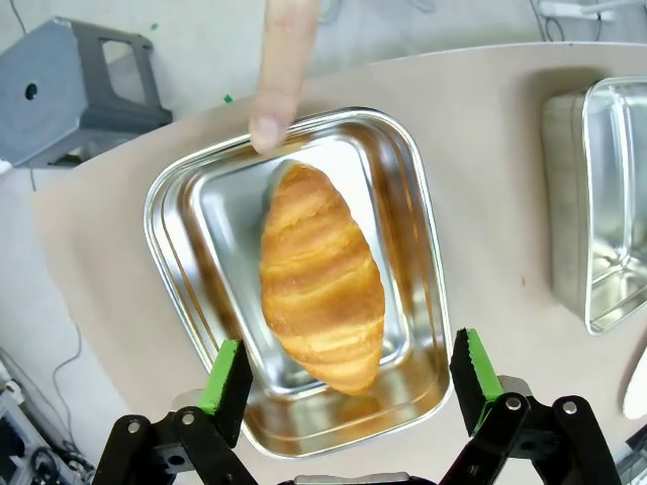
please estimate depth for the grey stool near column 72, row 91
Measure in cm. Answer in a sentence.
The depth is 54.0 centimeters.

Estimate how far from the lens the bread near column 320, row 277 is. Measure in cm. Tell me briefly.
17.5 centimeters.

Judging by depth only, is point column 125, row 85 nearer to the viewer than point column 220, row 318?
no

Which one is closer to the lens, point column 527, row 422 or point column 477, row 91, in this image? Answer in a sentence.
That's point column 527, row 422.

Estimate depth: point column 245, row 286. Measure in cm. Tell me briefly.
Close to 22.2 centimeters.

